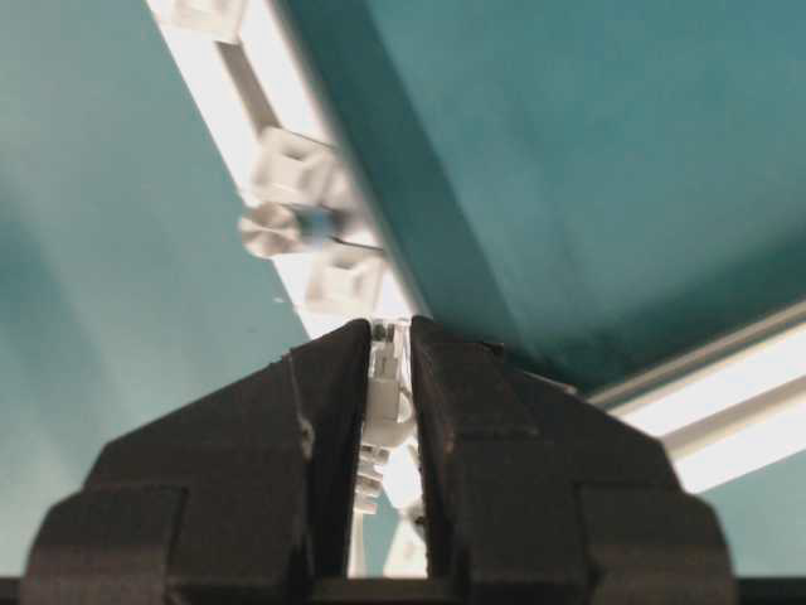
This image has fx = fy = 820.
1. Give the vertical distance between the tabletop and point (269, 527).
185 millimeters
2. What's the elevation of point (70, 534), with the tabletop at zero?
188 millimeters
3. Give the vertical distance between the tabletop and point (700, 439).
18 millimeters
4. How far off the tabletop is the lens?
243 millimeters
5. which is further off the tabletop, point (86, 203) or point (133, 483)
Point (133, 483)
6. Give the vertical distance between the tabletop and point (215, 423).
170 millimeters
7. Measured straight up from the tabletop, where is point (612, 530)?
182 millimeters
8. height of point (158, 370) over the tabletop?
0 millimeters
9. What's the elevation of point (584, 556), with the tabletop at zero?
184 millimeters
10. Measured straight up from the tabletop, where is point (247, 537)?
186 millimeters
